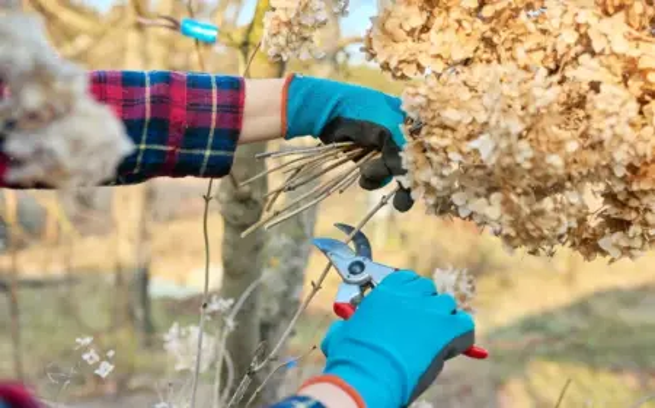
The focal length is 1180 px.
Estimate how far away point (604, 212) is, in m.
1.105
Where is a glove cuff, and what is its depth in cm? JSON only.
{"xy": [286, 104], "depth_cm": 124.1}
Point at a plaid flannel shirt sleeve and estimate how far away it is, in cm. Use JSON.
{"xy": [173, 121], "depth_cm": 121.3}
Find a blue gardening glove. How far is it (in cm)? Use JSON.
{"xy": [351, 126], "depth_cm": 121.7}
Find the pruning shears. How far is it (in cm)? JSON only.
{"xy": [361, 274], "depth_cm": 115.5}
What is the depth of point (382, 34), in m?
1.109
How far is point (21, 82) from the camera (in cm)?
79.8
